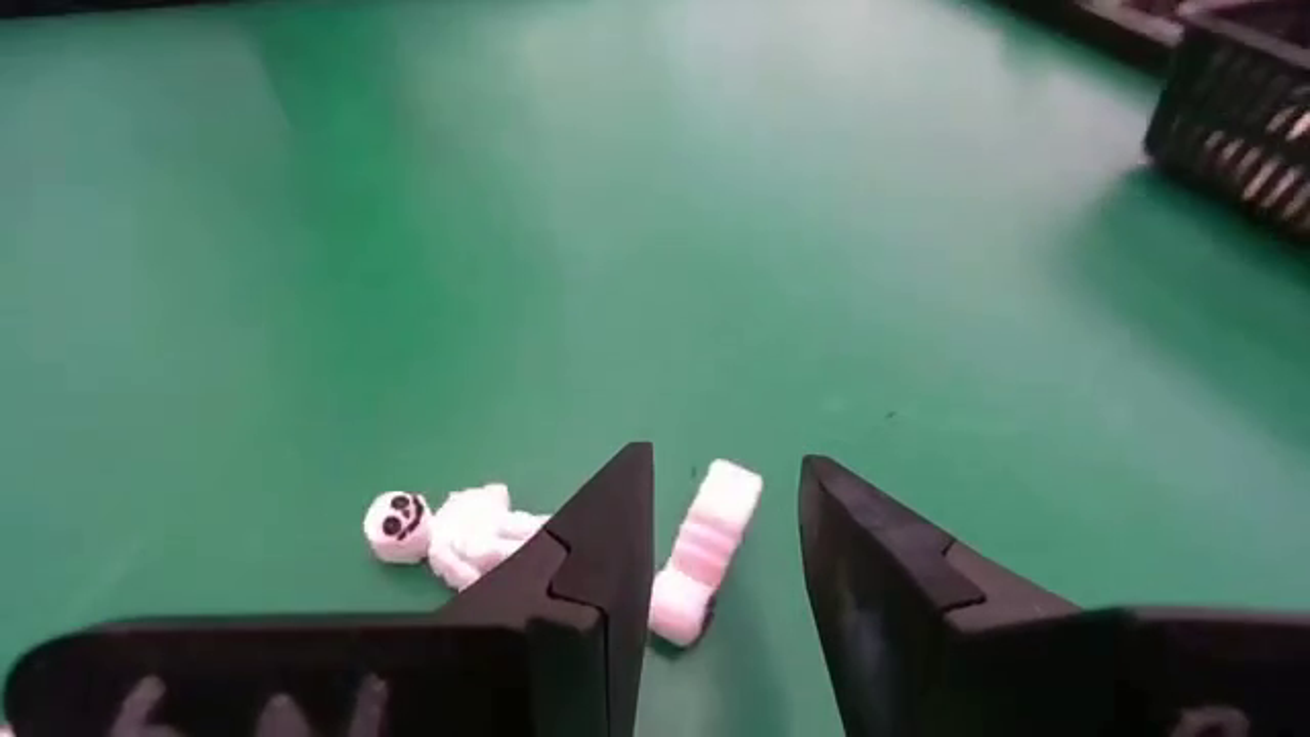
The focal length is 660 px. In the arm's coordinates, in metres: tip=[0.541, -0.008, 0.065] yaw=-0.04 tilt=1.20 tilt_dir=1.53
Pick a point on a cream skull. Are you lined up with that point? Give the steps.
Cream skull: at (398, 521)
Going straight down, the gripper lands at: (716, 536)
Offset right in the picture: about -0.060 m
Offset up in the picture: about 0.005 m
Picture right, in the arm's axes = (cos(yaw), sin(yaw)) = (cos(-0.04), sin(-0.04)) = (0.999, -0.040)
Picture up, in the arm's axes = (-sin(yaw), cos(yaw)) = (0.040, 0.999)
Move = offset right * picture right + offset up * picture up = -0.060 * (0.999, -0.040) + 0.005 * (0.040, 0.999) = (-0.060, 0.007) m
Goal = tip + move = (0.541, -0.008) + (-0.060, 0.007) = (0.481, -0.001) m
Length of the move = sqrt((-0.060)^2 + 0.007^2) = 0.060 m
Lined up (within 0.02 m)? 0.060 >= 0.02, so no
